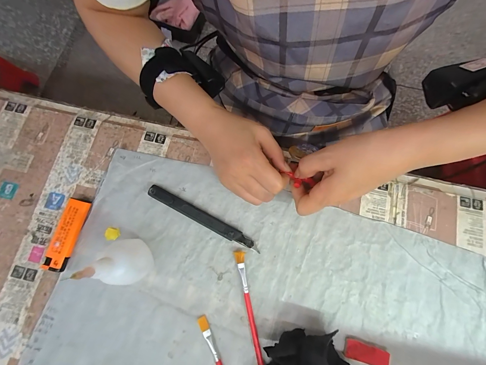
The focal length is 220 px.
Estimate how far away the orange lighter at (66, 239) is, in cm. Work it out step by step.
Edges: (80, 199), (51, 270)
Physical size across the view ≈ 8.9 cm
Apparent size = √((80 − 51)² + (270 − 199)²) = 77 px
Depth = focal length × physical size / apparent size = 220 × 8.9 / 77 = 25.4 cm
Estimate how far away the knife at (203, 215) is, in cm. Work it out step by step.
Edges: (148, 188), (256, 247)
Physical size across the view ≈ 14.6 cm
Apparent size = √((256 − 148)² + (247 − 188)²) = 123 px
Depth = focal length × physical size / apparent size = 220 × 14.6 / 123 = 26.1 cm
